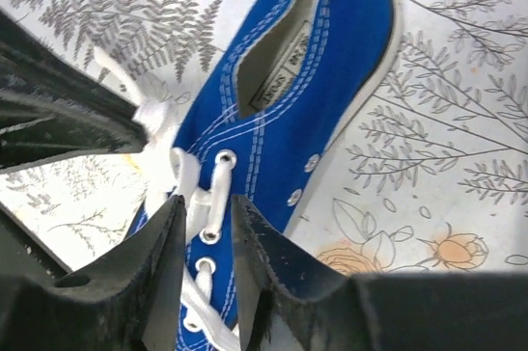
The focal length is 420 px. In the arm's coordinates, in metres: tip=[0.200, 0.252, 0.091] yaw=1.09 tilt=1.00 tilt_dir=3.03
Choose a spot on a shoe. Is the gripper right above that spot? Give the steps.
Shoe: pixel (303, 66)
Spot straight below the gripper: (287, 189)
Offset right in the image ≈ 0.028 m
Offset up in the image ≈ 0.051 m
Image right, in the arm's axes = (cos(yaw), sin(yaw)) = (cos(1.09), sin(1.09)) = (0.462, 0.887)
Image up, in the arm's axes = (-sin(yaw), cos(yaw)) = (-0.887, 0.462)
Move = offset right · image right + offset up · image up = 0.028 · (0.462, 0.887) + 0.051 · (-0.887, 0.462) = (-0.032, 0.048) m
Goal = tip + move = (0.200, 0.252) + (-0.032, 0.048) = (0.168, 0.300) m
Length of the move = √((-0.032)² + 0.048²) = 0.058 m
Lined up (within 0.02 m)? 0.058 ≥ 0.02, so no
